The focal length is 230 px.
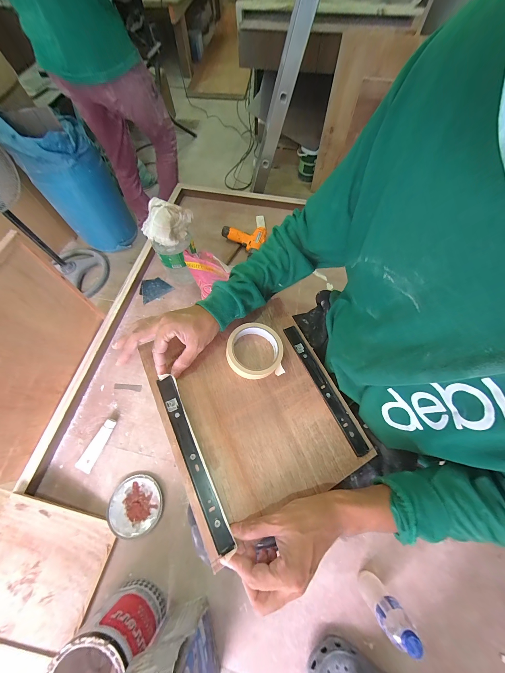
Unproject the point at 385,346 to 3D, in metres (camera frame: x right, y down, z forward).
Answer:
(0.184, 0.014, 0.322)

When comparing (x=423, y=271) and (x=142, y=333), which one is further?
(x=142, y=333)

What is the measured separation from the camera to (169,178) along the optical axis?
123.8 cm

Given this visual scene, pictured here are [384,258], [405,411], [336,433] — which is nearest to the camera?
[384,258]

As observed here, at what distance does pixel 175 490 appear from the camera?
683 mm

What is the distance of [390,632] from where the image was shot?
463 millimetres

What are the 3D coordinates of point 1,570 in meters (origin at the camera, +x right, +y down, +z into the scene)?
(-0.605, 0.565, 0.562)

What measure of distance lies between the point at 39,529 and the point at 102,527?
0.150 metres

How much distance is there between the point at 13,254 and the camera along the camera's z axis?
1.643ft

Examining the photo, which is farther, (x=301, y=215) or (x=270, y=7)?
(x=270, y=7)

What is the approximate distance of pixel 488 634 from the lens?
540 mm

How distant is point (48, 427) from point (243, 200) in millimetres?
1178

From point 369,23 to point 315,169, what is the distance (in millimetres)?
591

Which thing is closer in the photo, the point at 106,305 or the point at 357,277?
the point at 357,277

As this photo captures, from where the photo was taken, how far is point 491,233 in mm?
178

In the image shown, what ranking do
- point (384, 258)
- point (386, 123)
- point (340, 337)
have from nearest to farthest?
1. point (386, 123)
2. point (384, 258)
3. point (340, 337)

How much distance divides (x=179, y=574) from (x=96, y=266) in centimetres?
140.3

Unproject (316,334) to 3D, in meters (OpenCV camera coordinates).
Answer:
(0.129, -0.004, 0.468)

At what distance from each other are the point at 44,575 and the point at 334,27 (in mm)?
2379

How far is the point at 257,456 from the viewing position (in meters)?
0.341

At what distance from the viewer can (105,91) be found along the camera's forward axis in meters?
0.773

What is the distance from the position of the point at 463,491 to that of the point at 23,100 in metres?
1.768

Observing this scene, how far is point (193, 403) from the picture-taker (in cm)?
35.9
